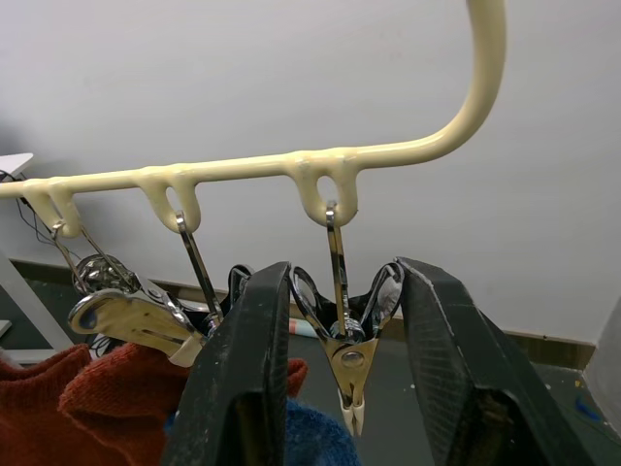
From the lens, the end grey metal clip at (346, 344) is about 10.8 cm away.
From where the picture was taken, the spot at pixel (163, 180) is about 11.3 cm away.
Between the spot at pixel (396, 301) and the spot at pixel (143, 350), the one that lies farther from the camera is the spot at pixel (143, 350).
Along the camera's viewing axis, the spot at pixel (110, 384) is 12.4 cm out.
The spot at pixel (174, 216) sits 12.2 cm from the camera.
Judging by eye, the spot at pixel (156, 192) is 11.5 cm from the camera.
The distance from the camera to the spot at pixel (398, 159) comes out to 9.8 cm.
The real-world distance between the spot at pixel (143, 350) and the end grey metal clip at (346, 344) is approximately 6.8 cm.
